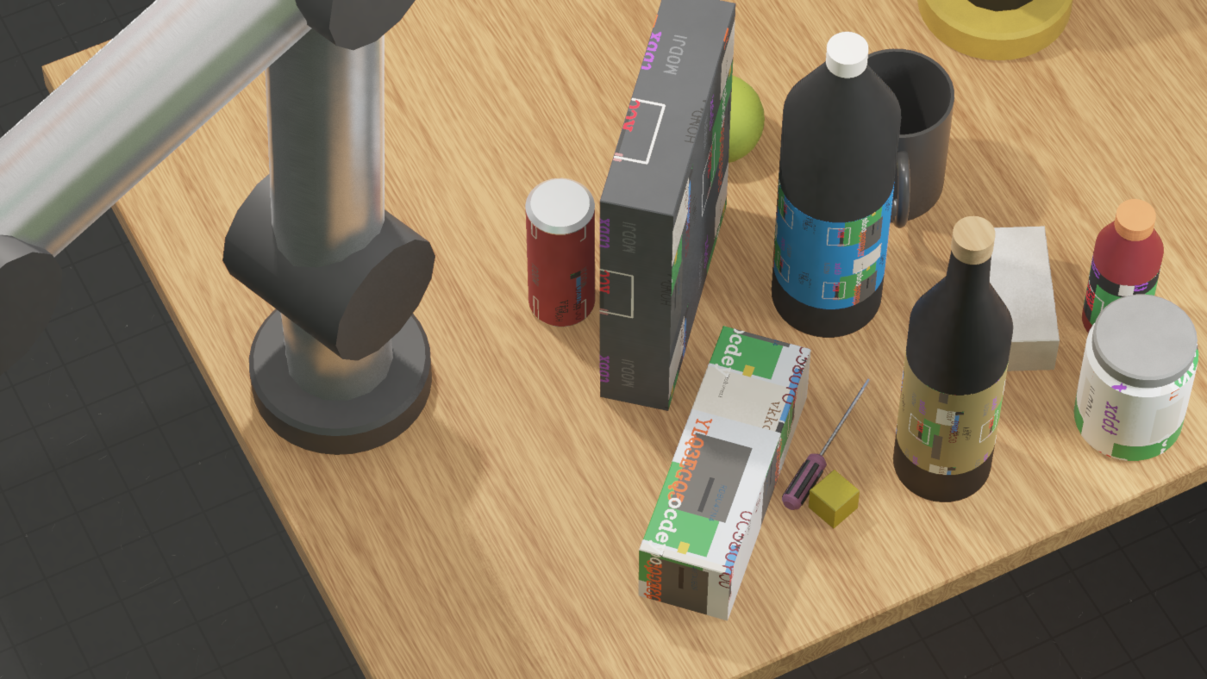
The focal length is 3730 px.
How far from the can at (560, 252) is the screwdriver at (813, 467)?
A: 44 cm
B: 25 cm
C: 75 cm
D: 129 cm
B
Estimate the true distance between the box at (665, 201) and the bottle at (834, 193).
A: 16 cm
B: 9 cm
A
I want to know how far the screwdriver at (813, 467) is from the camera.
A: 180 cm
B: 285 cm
B
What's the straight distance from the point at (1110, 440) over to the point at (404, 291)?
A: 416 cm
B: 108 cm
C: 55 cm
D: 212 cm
C
